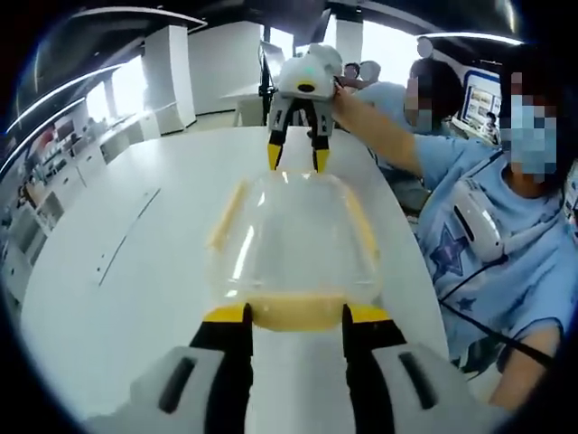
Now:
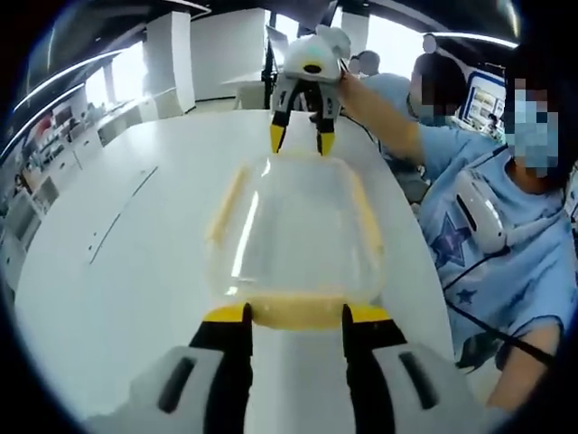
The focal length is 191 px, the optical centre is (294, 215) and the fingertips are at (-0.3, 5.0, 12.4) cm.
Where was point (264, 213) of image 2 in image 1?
[264, 227]
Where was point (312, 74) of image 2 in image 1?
[305, 93]
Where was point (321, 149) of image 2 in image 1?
[316, 166]
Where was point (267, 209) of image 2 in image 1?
[267, 223]
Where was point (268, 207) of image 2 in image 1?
[268, 221]
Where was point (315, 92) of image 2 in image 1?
[310, 110]
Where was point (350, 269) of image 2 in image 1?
[349, 274]
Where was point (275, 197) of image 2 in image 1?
[274, 212]
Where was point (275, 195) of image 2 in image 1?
[274, 210]
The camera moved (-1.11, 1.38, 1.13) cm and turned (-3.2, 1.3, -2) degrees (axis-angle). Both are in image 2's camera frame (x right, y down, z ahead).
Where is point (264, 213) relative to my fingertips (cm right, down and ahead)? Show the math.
In image 1: (264, 227)
Lens distortion: small
With the camera's turn undone = (264, 227) rotated by (3.2, -1.3, 2) degrees = (259, 215)
Parallax in x = 259 − 264 = -5 px, too small to triangulate
Depth by eye ≈ 26.4 cm
Right of the camera = (x − centre x) × depth / focal length = (264 − 294) × 26.4 / 191 = -4.1 cm
Down from the camera = (y − centre y) × depth / focal length = (213 − 215) × 26.4 / 191 = -0.3 cm
From the fingertips = (right, down, depth) − fingertips = (-4.1, -0.3, 26.4) − (-0.3, 5.0, 12.4) = (-3.8, -5.3, 14.0) cm
Between the fingers? no
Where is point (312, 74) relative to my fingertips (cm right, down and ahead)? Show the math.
In image 1: (305, 93)
Lens distortion: too large to triangulate
Depth by eye ≈ 19.8 cm
Right of the camera ≈ 2.3 cm
Down from the camera ≈ -18.3 cm
From the fingertips = (right, down, depth) − fingertips = (2.3, -18.3, 19.8) − (-0.3, 5.0, 12.4) = (2.6, -23.3, 7.4) cm
Between the fingers? no
